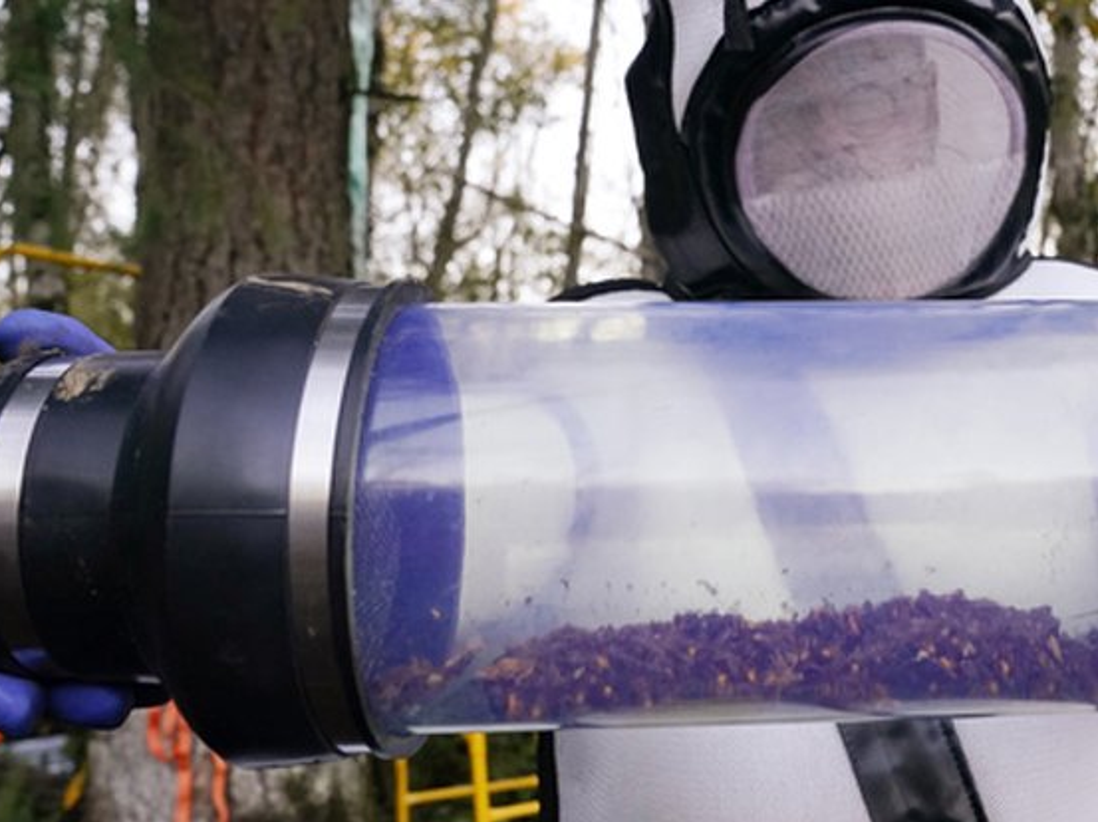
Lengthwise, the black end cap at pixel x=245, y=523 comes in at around 16.9 cm.
